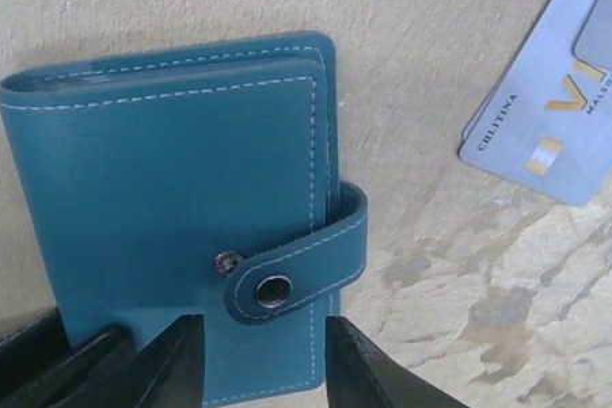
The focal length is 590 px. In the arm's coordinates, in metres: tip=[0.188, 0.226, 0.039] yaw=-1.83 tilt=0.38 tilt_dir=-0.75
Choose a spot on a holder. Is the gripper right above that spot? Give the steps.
Holder: at (162, 183)
Where the gripper would land: (262, 326)
Gap right in the image ≈ -0.022 m
Gap up in the image ≈ 0.039 m
Image right, in the arm's axes = (cos(yaw), sin(yaw)) = (cos(-1.83), sin(-1.83)) = (-0.256, -0.967)
Image up, in the arm's axes = (-sin(yaw), cos(yaw)) = (0.967, -0.256)
Move = gap right × image right + gap up × image up = -0.022 × (-0.256, -0.967) + 0.039 × (0.967, -0.256) = (0.043, 0.011) m
Goal = tip + move = (0.188, 0.226) + (0.043, 0.011) = (0.231, 0.237) m
Length of the move = √(0.043² + 0.011²) = 0.044 m
Lined up (within 0.02 m)? 0.044 ≥ 0.02, so no
